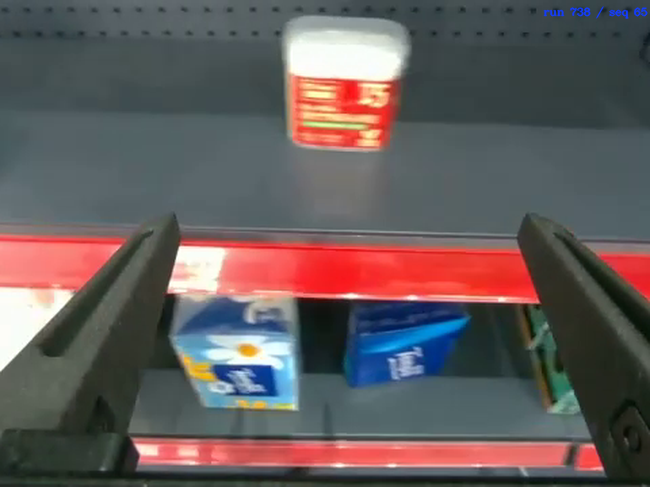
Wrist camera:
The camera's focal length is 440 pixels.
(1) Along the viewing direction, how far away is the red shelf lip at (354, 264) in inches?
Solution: It's 11.8 inches away.
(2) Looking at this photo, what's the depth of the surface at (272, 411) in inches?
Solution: I'd estimate 25.1 inches.
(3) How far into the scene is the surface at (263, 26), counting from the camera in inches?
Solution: Its depth is about 19.2 inches.
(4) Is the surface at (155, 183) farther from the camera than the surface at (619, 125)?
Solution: no
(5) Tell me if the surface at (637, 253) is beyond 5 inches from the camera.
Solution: yes
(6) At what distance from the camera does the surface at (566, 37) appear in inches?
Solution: The camera is 19.5 inches from the surface at (566, 37).
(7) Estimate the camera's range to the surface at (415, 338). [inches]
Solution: Close to 23.0 inches.
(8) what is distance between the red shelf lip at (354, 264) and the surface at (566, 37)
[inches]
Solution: The distance is about 15.7 inches.
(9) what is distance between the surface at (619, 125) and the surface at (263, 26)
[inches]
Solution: The distance is about 14.5 inches.
